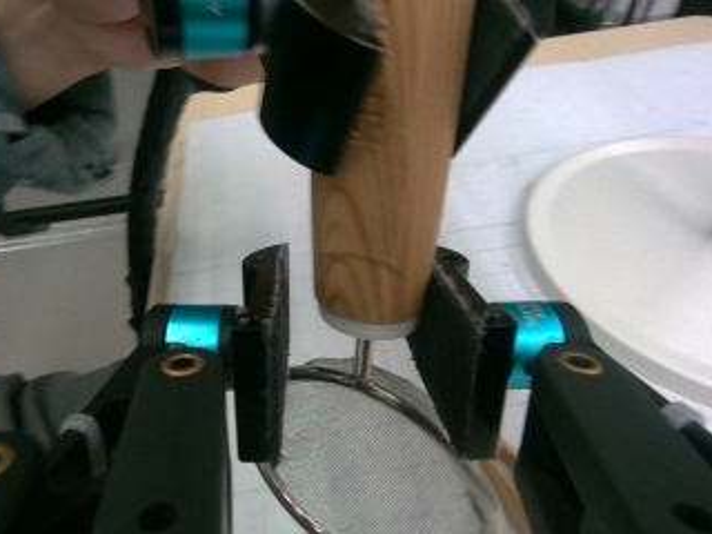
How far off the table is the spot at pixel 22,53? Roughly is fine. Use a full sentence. The spot at pixel 22,53 is 15 cm above the table.
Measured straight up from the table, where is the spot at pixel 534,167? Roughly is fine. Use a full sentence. The spot at pixel 534,167 is 0 cm above the table.
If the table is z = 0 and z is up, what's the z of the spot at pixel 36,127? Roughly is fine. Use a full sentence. Measured up from the table, the spot at pixel 36,127 is at 11 cm.
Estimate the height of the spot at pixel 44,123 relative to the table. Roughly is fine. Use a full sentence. Measured up from the table, the spot at pixel 44,123 is at 11 cm.
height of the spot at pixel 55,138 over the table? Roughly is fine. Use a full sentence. Relative to the table, the height of the spot at pixel 55,138 is 11 cm.
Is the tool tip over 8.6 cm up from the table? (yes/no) Yes
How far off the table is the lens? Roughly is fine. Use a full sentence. The camera is 20 cm above the table.
